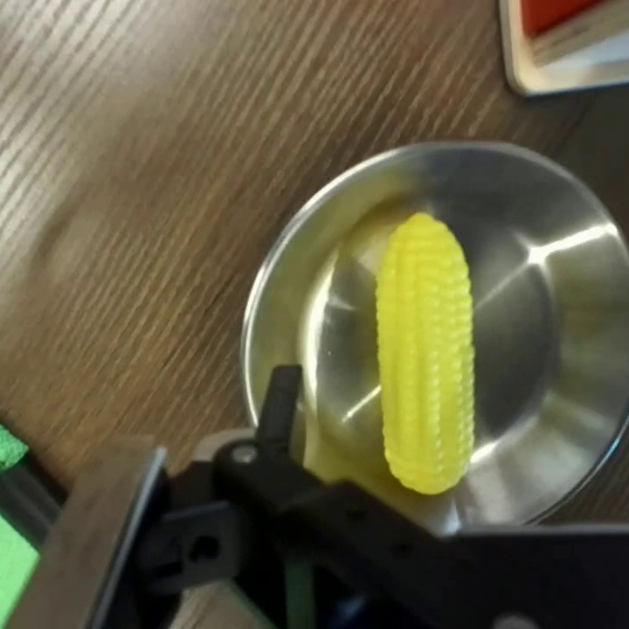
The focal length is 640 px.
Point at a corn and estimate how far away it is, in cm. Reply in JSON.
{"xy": [425, 302], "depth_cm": 19.2}
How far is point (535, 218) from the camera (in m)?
0.230
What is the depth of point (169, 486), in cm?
11.1
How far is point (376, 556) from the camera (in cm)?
8.3
